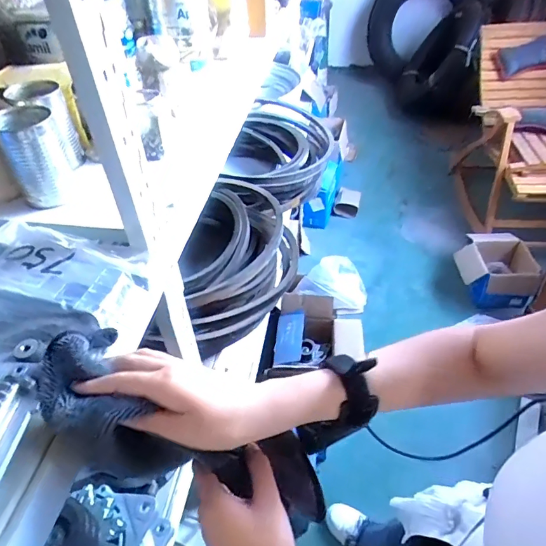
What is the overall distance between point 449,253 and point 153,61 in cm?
183.5

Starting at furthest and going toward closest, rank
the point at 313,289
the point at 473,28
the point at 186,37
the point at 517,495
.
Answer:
the point at 473,28 > the point at 313,289 > the point at 186,37 > the point at 517,495

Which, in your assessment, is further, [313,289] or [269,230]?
[313,289]

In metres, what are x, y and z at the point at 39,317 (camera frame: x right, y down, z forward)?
(-0.218, 0.041, 0.400)

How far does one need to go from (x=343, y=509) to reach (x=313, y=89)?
1.977 metres

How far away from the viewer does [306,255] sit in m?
2.107

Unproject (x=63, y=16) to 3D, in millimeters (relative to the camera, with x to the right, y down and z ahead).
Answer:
(-158, -194, 324)

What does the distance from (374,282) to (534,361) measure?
1.629 meters

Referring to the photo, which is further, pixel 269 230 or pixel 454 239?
pixel 454 239

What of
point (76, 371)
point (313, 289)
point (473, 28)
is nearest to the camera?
point (76, 371)

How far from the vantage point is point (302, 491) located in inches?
16.31

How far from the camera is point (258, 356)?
1.187 meters

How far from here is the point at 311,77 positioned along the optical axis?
204.8 cm

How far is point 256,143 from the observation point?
134.7 cm

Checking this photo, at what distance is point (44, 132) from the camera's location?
0.530 metres

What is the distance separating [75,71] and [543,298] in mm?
1842

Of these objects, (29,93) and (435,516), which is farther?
(29,93)

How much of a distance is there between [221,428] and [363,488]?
3.609 feet

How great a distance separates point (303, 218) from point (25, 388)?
1.934 metres

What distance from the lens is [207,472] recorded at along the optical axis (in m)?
0.355

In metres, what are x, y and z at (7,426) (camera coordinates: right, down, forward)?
(-0.189, 0.109, 0.306)

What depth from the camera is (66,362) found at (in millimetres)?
328

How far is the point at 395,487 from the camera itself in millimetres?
1228
